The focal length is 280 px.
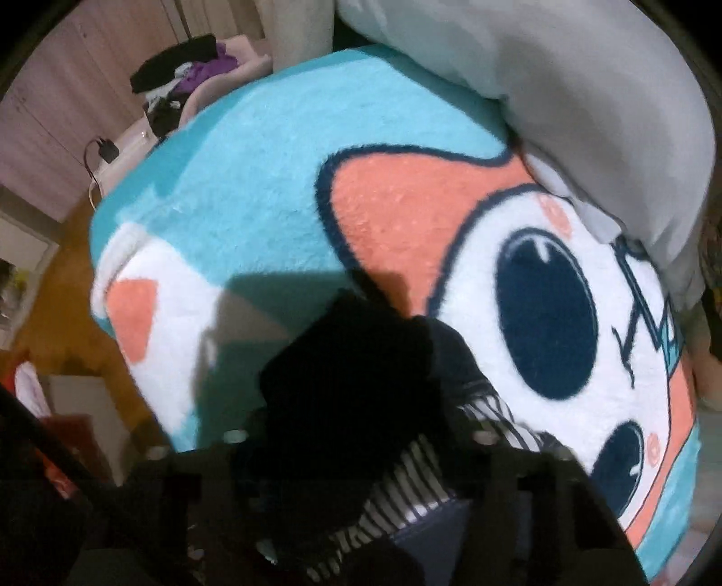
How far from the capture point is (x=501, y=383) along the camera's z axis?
0.395 ft

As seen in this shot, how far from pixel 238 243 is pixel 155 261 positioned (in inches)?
2.24

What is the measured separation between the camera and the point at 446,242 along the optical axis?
0.13 m

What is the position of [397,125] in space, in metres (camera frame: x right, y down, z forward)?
(0.027, -0.123, 0.152)

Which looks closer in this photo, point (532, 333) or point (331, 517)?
point (331, 517)

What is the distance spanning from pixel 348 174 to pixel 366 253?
0.05m

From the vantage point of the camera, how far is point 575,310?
0.13 metres

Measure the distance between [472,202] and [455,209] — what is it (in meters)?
0.01

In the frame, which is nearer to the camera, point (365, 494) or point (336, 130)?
point (365, 494)

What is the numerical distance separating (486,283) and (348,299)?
71 mm

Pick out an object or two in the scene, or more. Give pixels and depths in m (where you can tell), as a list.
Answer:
- pale grey pillow [586,104]
- fleece blanket [280,180]: 0.136 m
- pants [347,360]: 0.103 m

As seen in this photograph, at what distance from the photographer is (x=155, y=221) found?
13.3 cm

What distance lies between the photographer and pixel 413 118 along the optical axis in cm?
15.5

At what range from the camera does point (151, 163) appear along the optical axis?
142 millimetres

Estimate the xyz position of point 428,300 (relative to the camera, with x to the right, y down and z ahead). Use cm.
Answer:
(3.3, -0.5, 12.6)

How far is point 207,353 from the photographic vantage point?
120 mm

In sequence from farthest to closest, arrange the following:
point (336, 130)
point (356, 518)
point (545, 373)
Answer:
point (336, 130) > point (545, 373) > point (356, 518)

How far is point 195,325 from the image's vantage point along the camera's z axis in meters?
0.12
